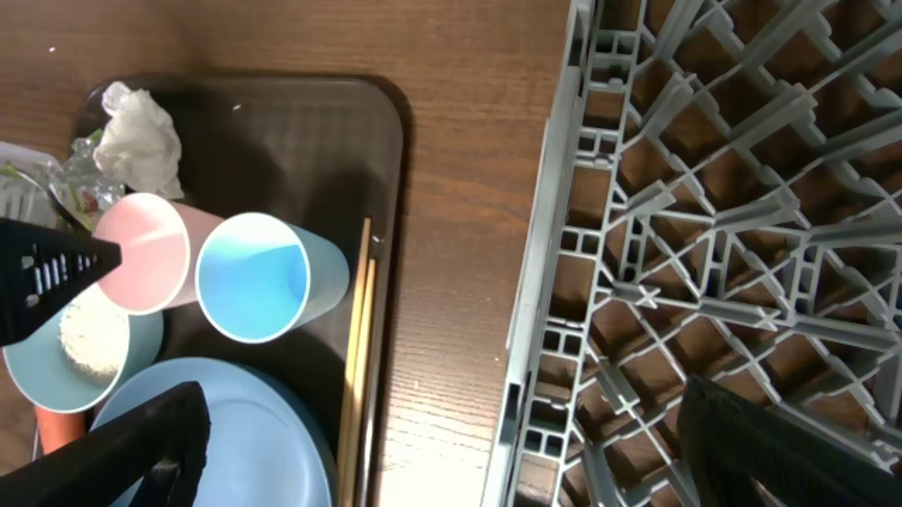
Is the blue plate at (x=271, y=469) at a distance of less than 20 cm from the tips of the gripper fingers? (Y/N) N
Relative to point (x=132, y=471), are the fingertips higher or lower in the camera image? higher
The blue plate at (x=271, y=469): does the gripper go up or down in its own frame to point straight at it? down
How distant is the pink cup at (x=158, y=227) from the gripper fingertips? 277 mm
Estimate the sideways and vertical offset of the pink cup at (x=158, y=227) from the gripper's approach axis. 188 mm left, then 37 mm down
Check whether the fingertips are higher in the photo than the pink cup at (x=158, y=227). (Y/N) N
